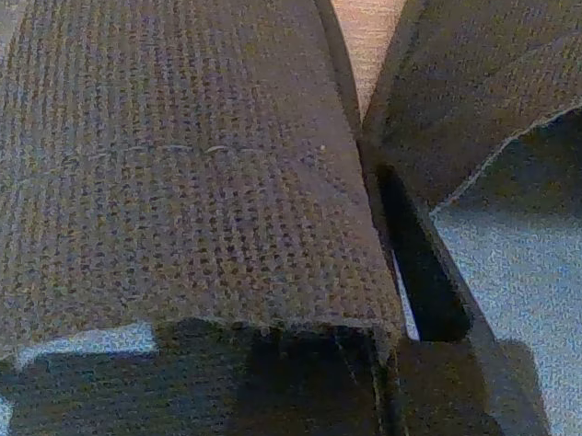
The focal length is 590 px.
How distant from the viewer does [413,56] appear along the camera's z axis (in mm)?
175

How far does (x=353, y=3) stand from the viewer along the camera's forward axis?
7.25 inches

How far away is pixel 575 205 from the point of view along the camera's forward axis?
0.546ft

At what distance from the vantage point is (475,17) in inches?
6.59

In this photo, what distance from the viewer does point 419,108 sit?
0.540ft

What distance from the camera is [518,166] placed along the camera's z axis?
0.17 metres

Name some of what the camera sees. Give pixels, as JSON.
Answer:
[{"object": "slippers", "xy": [142, 120]}]

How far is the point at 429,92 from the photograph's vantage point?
0.545ft
